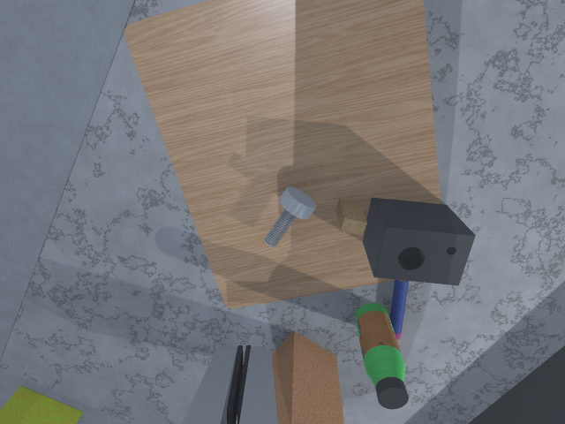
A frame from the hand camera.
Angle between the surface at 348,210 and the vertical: 0°
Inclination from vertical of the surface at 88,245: 90°
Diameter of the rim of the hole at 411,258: 0.026 m
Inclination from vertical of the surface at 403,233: 89°
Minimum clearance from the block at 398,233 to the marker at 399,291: 0.012 m
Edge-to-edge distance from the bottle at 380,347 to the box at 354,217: 0.127 m
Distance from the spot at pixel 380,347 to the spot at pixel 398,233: 0.138 m
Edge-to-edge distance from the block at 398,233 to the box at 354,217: 0.012 m
